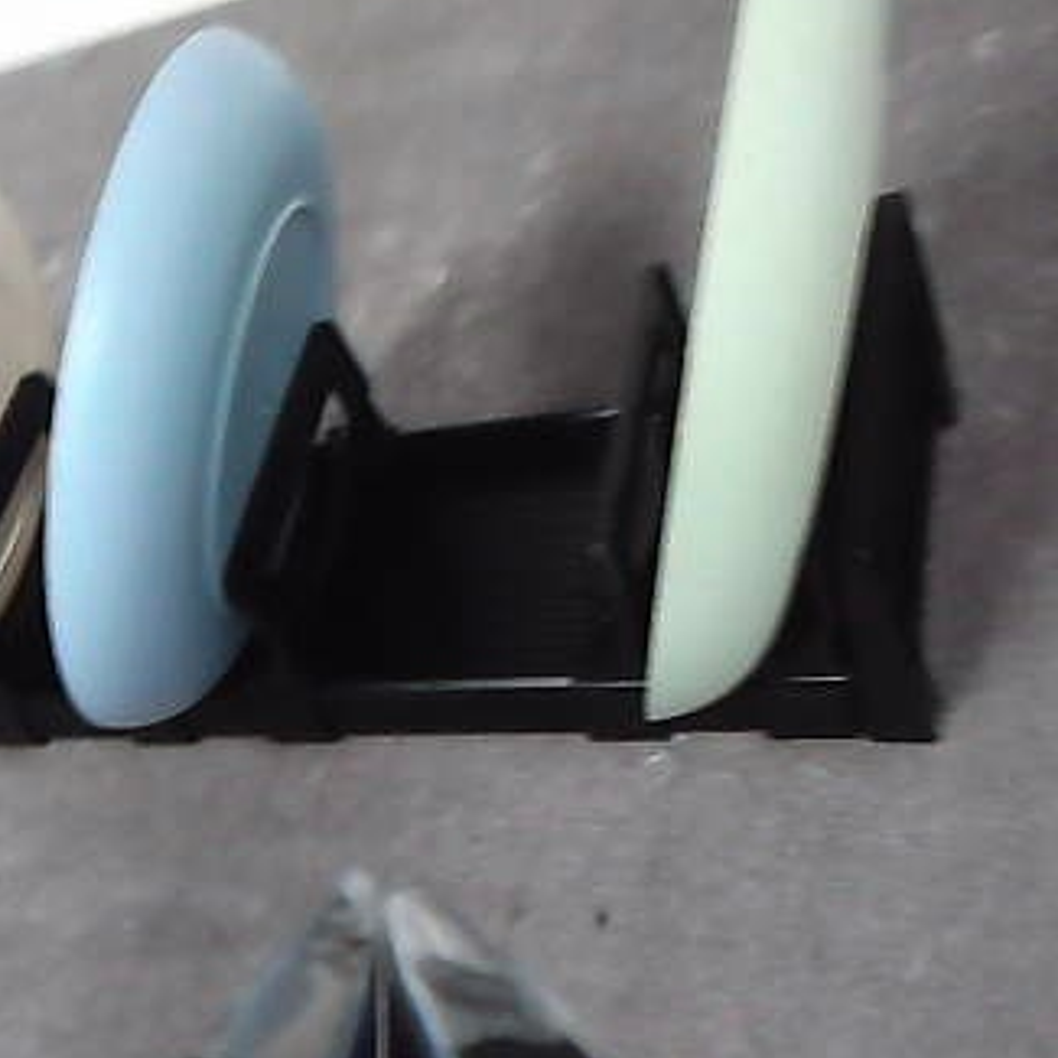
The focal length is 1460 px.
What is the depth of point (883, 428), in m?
0.339
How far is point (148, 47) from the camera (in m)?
0.804
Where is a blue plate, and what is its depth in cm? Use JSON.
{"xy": [209, 271], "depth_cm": 34.4}
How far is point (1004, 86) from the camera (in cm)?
49.4
